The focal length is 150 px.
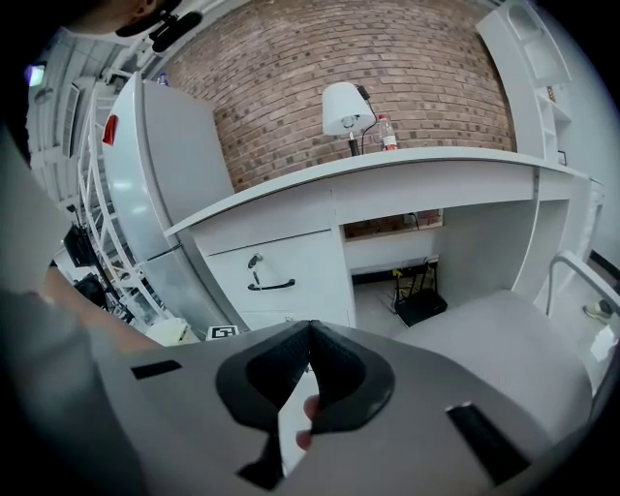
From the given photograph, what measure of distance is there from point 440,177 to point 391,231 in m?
0.765

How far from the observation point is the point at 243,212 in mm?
234

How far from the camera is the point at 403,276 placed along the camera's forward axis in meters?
0.899

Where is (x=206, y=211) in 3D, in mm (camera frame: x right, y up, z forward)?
(-152, 54, 184)

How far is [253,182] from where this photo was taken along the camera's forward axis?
850mm

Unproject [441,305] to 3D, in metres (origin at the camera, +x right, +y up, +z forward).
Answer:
(0.689, -0.301, 0.595)

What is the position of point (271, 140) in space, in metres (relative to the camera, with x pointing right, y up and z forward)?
(-0.229, 0.628, 0.723)

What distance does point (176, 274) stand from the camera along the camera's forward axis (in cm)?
47.6

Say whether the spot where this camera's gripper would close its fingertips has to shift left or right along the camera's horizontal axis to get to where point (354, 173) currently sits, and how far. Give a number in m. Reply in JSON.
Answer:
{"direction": "right", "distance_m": 0.067}

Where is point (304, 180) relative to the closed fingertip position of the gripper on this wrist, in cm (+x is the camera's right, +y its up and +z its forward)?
(0.0, 12.4, 3.7)

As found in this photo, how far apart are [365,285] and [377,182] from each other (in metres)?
0.906

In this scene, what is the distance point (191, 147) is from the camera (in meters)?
0.504

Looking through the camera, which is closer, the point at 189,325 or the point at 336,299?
the point at 336,299

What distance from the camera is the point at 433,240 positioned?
0.577 m

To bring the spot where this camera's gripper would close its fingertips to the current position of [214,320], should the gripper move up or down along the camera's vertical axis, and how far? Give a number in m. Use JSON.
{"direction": "down", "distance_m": 0.281}

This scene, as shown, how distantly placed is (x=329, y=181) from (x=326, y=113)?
0.466 meters

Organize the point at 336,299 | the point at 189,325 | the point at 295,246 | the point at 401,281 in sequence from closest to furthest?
the point at 295,246
the point at 336,299
the point at 189,325
the point at 401,281

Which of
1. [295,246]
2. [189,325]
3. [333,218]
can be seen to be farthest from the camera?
[189,325]

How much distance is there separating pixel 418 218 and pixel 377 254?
44.3cm

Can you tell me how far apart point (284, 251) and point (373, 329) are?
696mm

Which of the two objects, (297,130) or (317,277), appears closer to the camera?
(317,277)

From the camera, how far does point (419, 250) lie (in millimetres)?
613

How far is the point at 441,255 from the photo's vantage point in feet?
2.030

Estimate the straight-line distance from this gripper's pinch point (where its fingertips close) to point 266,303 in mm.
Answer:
261

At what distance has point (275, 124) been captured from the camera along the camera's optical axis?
0.677 meters

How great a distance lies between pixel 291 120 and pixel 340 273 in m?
0.876

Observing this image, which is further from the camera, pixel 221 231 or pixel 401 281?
pixel 401 281
